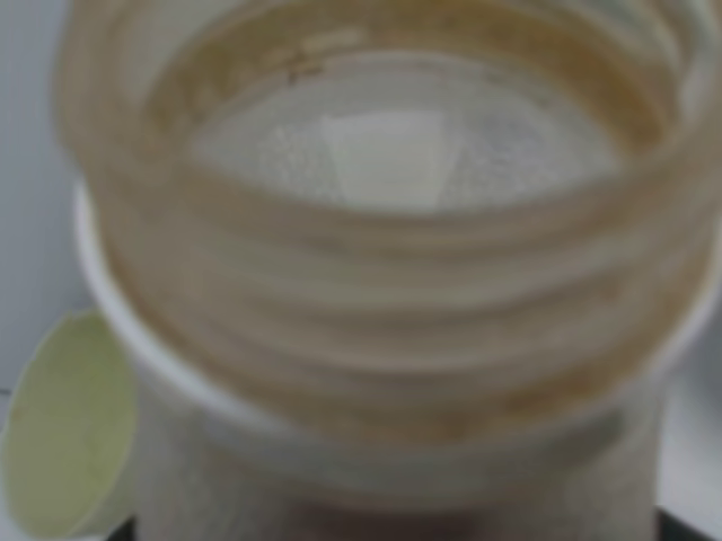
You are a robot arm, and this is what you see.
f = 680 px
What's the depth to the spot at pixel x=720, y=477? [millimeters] 225 mm
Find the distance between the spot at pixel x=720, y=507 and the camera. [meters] 0.222 m
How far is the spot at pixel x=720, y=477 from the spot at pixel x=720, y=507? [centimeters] 1.0 cm
